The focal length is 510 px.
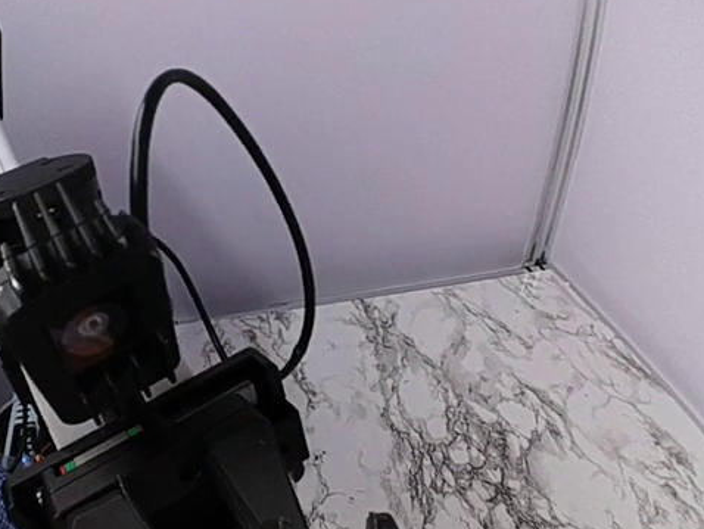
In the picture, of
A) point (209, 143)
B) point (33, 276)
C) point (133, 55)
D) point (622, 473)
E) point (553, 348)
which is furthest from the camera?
point (553, 348)

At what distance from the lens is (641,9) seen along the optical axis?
0.605 meters

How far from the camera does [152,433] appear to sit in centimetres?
13.5

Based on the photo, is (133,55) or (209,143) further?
(209,143)

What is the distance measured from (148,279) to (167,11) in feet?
1.777

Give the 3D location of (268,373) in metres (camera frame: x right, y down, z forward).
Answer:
(-0.028, 0.036, 0.165)

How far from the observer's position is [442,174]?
0.764m

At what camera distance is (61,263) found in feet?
0.264

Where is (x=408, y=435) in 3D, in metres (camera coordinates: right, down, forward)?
(0.064, 0.187, 0.535)

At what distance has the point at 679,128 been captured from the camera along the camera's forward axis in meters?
0.586

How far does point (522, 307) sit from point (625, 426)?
252mm

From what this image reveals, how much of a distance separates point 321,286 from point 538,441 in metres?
0.406

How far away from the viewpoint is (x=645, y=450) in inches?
20.42

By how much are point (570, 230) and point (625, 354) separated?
0.252 metres

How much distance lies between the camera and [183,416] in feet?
0.482

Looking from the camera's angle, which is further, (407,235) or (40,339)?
(407,235)

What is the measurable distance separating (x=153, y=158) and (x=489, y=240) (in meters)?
0.566

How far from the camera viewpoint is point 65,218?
86 millimetres

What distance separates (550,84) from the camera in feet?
2.435

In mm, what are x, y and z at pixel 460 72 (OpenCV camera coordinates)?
(157, -274, 683)

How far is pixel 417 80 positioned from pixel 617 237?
392 mm

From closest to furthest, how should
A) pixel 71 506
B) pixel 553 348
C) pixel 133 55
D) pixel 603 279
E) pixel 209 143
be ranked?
1. pixel 71 506
2. pixel 133 55
3. pixel 209 143
4. pixel 553 348
5. pixel 603 279

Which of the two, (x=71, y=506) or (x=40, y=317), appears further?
(x=71, y=506)
